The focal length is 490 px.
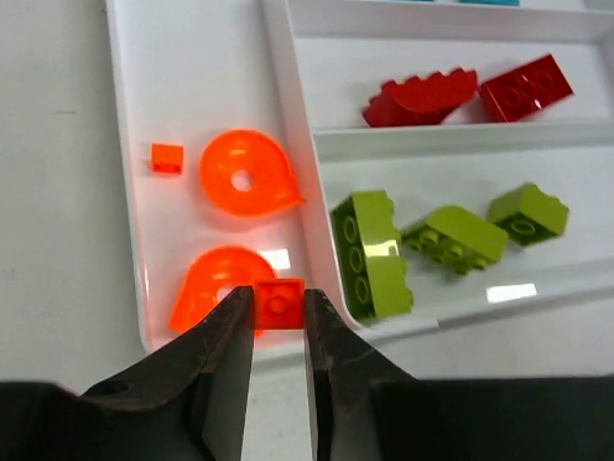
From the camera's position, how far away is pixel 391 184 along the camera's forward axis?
287mm

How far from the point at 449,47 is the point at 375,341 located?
0.20 metres

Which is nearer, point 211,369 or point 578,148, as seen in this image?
point 211,369

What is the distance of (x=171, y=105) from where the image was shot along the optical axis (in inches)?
10.36

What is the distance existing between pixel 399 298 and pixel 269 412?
8.6 cm

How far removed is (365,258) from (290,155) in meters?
0.07

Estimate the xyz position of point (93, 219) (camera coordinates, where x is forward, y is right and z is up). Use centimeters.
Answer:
(23.9, -10.6, 0.5)

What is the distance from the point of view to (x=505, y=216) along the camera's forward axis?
0.28 meters

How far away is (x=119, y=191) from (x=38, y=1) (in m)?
0.11

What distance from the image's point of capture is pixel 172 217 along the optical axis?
24.8 centimetres

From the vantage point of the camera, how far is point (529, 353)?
0.942ft

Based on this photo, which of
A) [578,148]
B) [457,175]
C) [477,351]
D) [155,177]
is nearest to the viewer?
[155,177]

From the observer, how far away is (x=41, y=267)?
8.96 inches

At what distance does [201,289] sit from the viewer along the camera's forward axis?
225 millimetres

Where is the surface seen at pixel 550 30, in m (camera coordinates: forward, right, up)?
(0.339, 0.169, 0.139)

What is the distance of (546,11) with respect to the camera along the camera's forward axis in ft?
1.04

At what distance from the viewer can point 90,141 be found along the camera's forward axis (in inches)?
9.79

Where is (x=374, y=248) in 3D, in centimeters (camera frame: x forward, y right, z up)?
(23.7, 3.3, -0.9)

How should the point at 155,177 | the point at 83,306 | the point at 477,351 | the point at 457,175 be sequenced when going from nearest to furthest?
the point at 83,306
the point at 155,177
the point at 477,351
the point at 457,175

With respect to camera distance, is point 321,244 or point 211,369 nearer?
point 211,369

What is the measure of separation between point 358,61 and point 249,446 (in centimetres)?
22.9

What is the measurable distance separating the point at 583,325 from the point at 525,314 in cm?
4.4

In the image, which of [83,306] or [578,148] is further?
[578,148]
